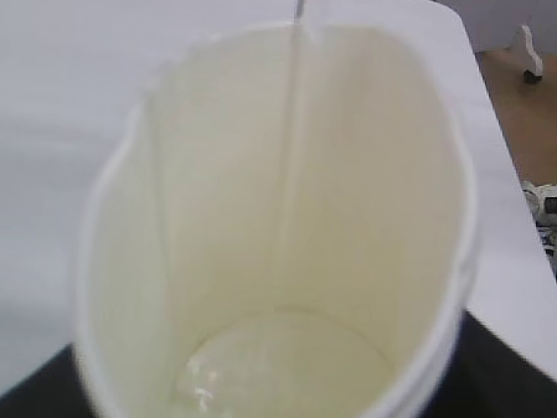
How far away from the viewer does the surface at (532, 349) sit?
The depth is 25.0 cm.
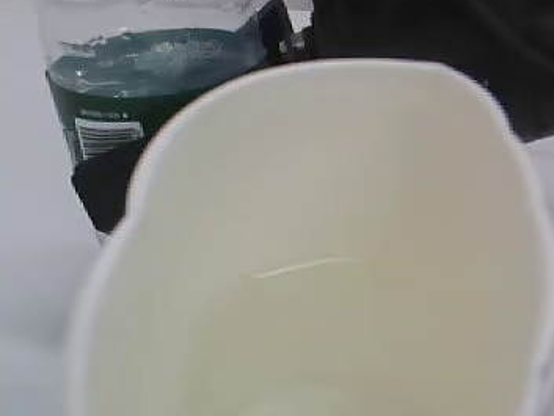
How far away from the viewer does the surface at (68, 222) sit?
The depth is 35.1 cm.
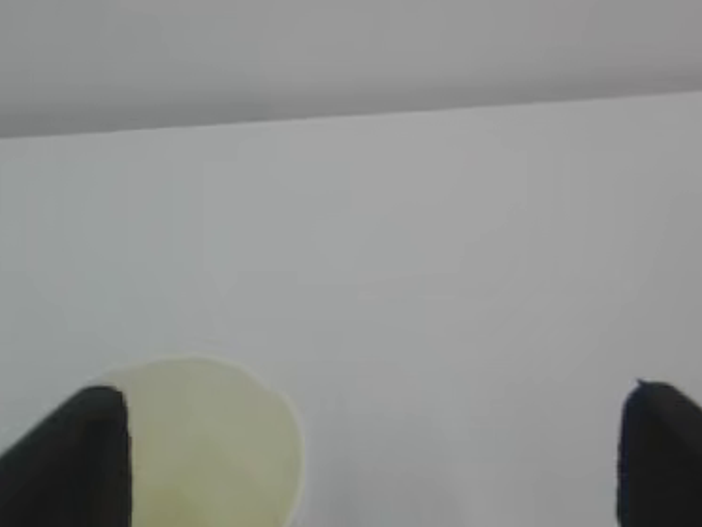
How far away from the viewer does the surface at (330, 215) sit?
The depth is 42.0 cm.
